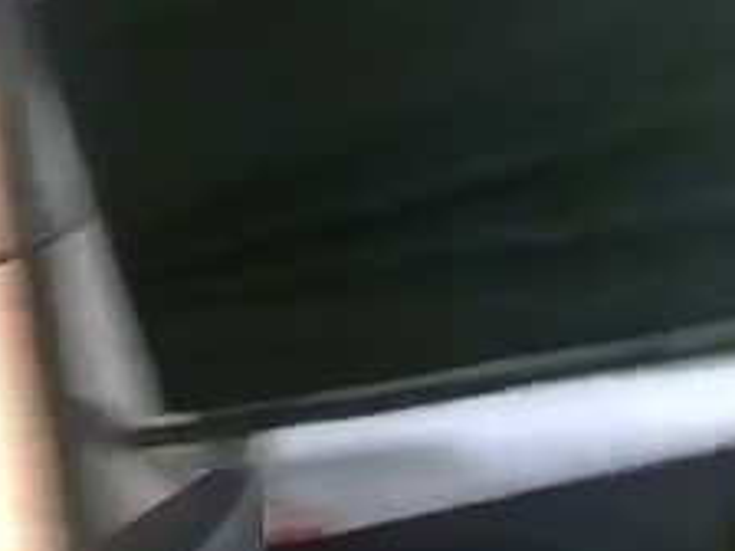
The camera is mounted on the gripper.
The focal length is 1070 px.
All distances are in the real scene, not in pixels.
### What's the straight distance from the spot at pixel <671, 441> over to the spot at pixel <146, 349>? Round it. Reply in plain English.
It's about 0.9m.

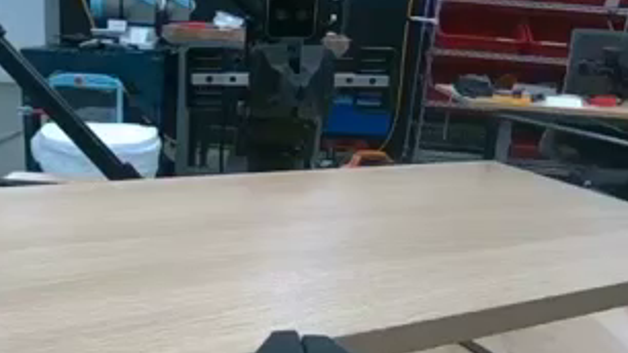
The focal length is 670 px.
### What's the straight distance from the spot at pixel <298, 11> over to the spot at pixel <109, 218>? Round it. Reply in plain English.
It's about 0.4m.

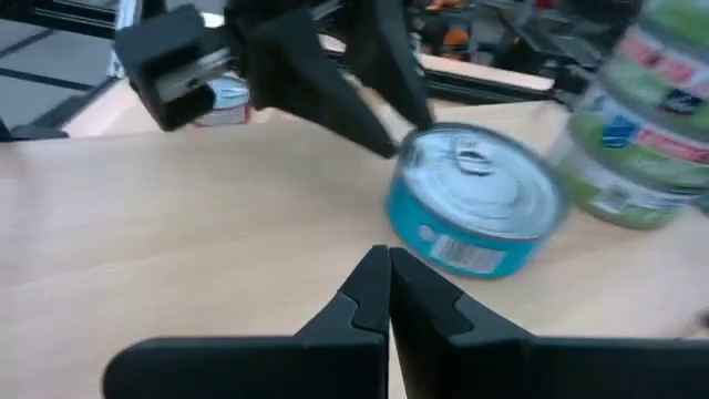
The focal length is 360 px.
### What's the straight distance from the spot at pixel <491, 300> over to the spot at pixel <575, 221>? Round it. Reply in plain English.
It's about 0.1m.

